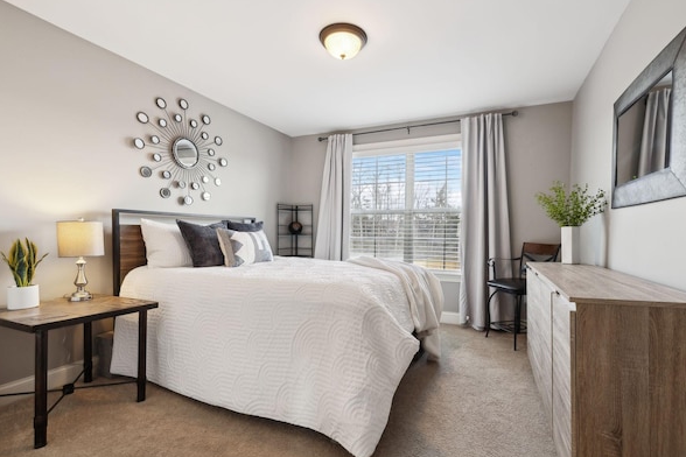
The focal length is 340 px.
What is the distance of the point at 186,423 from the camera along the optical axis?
6.17 ft

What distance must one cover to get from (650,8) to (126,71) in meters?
3.55

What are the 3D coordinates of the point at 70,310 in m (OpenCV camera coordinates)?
(-1.55, 0.47, 1.97)

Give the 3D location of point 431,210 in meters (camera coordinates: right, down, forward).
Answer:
(1.10, -0.22, 4.20)

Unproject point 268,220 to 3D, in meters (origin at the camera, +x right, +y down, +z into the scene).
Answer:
(-0.99, -0.10, 4.56)

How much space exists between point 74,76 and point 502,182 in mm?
3918

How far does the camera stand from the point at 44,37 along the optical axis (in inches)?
92.7

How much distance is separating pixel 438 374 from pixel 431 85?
2569 mm

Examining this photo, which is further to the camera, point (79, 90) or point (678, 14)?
point (79, 90)

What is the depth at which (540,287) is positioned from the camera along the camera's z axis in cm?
202

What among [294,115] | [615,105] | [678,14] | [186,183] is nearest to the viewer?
[678,14]

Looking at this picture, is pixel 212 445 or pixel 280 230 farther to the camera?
pixel 280 230

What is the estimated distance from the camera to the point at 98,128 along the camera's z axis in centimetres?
265

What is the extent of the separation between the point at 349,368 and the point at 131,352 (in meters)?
1.70

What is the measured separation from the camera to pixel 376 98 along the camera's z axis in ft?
11.6

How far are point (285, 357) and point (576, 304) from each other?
1.37m

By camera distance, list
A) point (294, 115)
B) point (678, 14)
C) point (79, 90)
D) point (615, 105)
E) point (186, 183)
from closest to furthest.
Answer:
1. point (678, 14)
2. point (615, 105)
3. point (79, 90)
4. point (186, 183)
5. point (294, 115)

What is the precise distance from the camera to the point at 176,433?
1789 millimetres

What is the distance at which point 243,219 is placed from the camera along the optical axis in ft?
13.3

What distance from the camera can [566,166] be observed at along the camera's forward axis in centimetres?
356

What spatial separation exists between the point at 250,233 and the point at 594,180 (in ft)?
9.63

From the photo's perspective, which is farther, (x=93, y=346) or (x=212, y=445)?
(x=93, y=346)

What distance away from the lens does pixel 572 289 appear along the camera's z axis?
4.40 ft
